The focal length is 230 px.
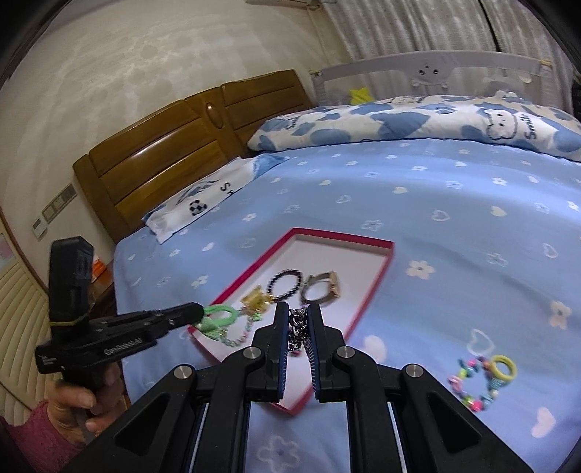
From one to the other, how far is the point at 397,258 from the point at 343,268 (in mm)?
90

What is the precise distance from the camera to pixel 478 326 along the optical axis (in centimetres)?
18.5

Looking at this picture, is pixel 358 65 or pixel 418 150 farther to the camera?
pixel 358 65

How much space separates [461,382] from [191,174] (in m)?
1.37

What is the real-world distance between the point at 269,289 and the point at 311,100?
1864 millimetres

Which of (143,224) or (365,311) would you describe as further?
(143,224)

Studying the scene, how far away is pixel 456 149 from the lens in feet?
1.98

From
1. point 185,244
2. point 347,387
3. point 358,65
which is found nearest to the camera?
point 347,387

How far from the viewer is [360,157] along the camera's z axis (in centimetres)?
77.4

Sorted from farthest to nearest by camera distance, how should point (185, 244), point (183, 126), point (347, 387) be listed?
point (183, 126), point (185, 244), point (347, 387)

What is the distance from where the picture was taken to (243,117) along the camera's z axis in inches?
52.60

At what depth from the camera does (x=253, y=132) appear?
1.39 metres

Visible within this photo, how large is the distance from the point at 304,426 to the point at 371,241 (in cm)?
29.2

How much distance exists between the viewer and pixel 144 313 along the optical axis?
19.0 cm

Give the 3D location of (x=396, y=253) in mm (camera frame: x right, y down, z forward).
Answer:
(175, 27, 344)

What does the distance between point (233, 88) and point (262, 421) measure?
165.0cm

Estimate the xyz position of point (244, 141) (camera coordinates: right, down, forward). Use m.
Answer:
(-0.299, -0.619, 1.360)

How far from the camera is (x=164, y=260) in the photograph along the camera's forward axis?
0.62 metres

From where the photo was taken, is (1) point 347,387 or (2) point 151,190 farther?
(2) point 151,190

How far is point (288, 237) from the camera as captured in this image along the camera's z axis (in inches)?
18.08

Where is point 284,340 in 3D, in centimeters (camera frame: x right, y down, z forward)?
(-0.2, 4.2, 8.6)

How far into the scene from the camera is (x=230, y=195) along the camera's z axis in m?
0.92

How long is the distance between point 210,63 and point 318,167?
3.929ft
